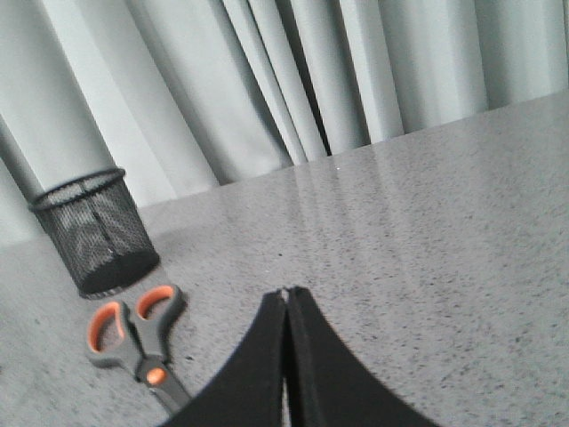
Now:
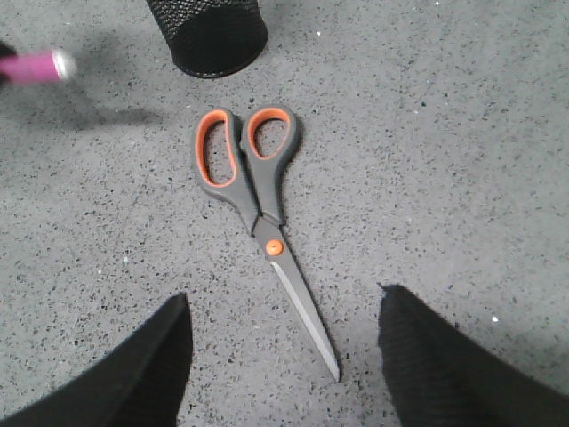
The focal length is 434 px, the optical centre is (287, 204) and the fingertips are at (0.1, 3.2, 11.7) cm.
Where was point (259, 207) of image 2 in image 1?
[143, 353]
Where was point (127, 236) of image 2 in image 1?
out of view
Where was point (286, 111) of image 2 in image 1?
[171, 286]
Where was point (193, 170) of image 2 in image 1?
[85, 355]
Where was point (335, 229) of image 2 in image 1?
[216, 349]
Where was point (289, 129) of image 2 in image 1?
[173, 295]
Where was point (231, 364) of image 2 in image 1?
out of view
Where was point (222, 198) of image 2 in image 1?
[110, 363]
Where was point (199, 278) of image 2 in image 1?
out of view
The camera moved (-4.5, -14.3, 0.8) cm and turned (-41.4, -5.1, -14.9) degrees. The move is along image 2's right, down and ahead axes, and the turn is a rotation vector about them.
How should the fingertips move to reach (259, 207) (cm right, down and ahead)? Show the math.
Same point in image 1: (143, 353)
Lens distortion: small
Corrected for the turn = (143, 353) rotated by (41.4, 5.1, 14.9) degrees = (189, -11)
Shift in y = -11 − 207 = -218 px
Pixels from centre = -11 − 204 = -215 px
Depth = (focal length × move down − pixels from centre × move ahead) / shift = (434 × (-14.3) − (-215) × 0.8) / (-218) = (-6206.2 − (-172)) / (-218) = -6034.2 / (-218) = 27.7 cm
Right of the camera = (x − centre x) × depth / focal length = (259 − 287) × 27.7 / 434 = -1.8 cm
Down from the camera = (y − centre y) × depth / focal length = (207 − 204) × 27.7 / 434 = 0.2 cm
From the fingertips = (right, down, depth) − fingertips = (-1.8, 0.2, 27.7) − (0.1, 3.2, 11.7) = (-1.9, -3.0, 16.0) cm
Would closing now pinch that exact spot? no
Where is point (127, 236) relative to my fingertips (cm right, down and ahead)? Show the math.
Same point in image 1: out of view, so can't triangulate
Estimated depth ≈ 29.1 cm
Right of the camera = (x − centre x) × depth / focal length = (127 − 287) × 29.1 / 434 = -10.7 cm
Down from the camera = (y − centre y) × depth / focal length = (236 − 204) × 29.1 / 434 = 2.1 cm
From the fingertips = (right, down, depth) − fingertips = (-10.7, 2.1, 29.1) − (0.1, 3.2, 11.7) = (-10.8, -1.1, 17.4) cm
Would closing now pinch that exact spot? no
